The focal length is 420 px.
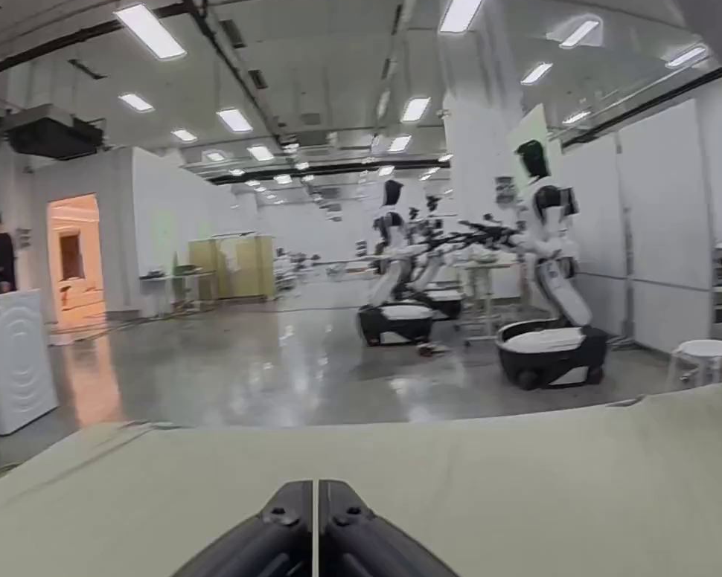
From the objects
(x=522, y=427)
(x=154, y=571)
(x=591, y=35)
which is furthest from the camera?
(x=591, y=35)

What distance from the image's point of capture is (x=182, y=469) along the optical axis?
0.801 m

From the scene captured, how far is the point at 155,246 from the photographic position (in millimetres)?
6772

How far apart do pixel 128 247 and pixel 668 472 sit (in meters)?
7.270

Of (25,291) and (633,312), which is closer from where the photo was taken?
(25,291)

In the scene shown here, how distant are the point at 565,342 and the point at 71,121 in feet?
23.144

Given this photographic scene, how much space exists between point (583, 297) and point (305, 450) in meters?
3.745

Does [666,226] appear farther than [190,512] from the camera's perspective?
Yes

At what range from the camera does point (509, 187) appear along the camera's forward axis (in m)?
5.692

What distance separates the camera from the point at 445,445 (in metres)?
0.910

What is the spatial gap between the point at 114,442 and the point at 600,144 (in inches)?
156.86

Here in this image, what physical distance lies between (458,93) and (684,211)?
164.89 inches

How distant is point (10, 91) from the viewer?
16.671 ft

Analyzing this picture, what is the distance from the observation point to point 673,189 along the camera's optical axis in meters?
2.421

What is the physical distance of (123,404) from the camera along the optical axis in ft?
8.524

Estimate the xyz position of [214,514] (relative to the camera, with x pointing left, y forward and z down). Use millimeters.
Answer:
(247, 637, 397)

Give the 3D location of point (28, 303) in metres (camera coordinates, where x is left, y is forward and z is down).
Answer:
(2.067, 2.096, 0.083)

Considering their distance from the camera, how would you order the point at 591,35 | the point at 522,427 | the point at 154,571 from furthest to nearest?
the point at 591,35 → the point at 522,427 → the point at 154,571

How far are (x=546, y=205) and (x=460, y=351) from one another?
160.7 cm

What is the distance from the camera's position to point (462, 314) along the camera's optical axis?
4971 millimetres

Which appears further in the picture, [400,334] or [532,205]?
[400,334]

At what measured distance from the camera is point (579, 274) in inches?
153.46

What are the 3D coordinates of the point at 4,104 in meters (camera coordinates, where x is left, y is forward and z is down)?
(5.965, 5.014, -3.262)
